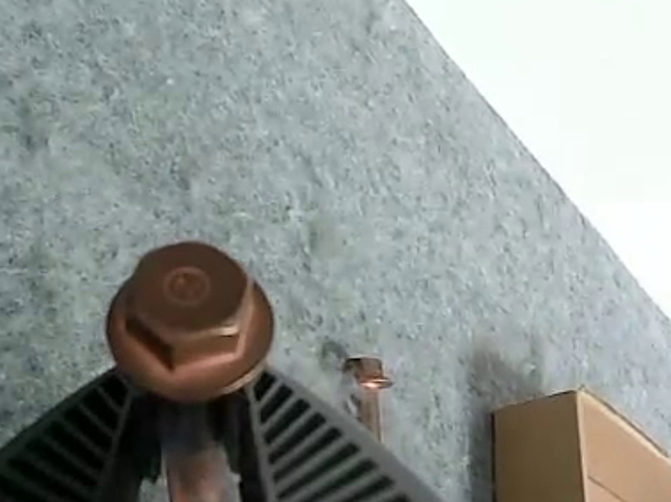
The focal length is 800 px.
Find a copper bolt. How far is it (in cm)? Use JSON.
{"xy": [189, 320], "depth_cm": 10.5}
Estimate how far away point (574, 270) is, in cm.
46.8
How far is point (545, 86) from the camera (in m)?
0.443
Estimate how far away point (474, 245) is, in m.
0.390
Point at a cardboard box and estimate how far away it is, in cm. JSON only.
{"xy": [622, 481], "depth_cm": 38.6}
